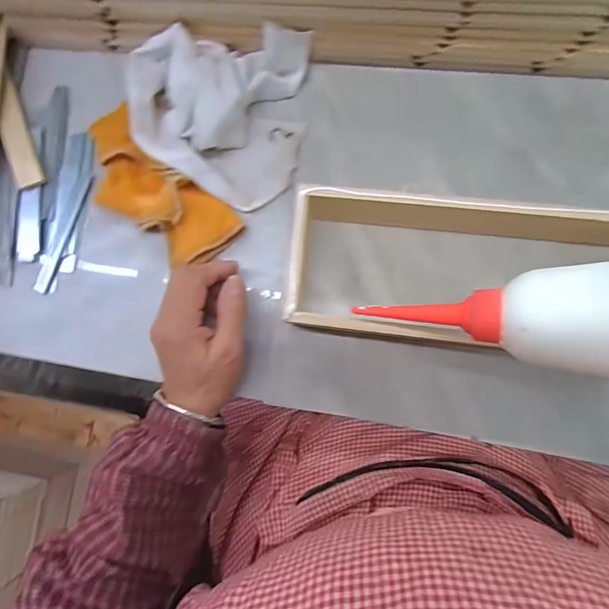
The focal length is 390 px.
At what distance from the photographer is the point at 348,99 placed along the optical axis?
345mm

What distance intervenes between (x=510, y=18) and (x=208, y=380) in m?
0.349

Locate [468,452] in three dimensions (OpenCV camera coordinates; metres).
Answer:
(0.146, 0.132, 0.352)

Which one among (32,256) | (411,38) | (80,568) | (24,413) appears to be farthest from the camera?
(24,413)

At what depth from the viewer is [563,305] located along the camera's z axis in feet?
0.596

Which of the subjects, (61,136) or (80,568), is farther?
(61,136)

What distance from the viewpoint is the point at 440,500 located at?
1.011ft

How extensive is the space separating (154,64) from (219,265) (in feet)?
0.621

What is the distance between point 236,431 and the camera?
399 millimetres

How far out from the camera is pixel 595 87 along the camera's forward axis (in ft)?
1.113

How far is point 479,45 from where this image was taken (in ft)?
1.042

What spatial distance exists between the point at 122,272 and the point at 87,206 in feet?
0.223

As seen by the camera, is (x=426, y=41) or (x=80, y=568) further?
(x=426, y=41)

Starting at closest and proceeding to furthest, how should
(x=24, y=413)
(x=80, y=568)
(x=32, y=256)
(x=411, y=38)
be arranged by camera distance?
(x=80, y=568), (x=411, y=38), (x=32, y=256), (x=24, y=413)

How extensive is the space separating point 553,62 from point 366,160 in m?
0.170

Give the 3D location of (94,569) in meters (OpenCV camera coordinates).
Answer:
(-0.134, 0.169, 0.251)

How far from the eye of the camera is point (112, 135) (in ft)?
1.206

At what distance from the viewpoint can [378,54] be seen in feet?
1.120

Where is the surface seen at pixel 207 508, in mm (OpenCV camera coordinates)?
(-79, 165, 318)

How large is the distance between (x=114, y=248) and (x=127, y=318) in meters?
0.067

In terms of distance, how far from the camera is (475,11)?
11.24 inches

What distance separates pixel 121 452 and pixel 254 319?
14.1 centimetres

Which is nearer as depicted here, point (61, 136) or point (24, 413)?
point (61, 136)
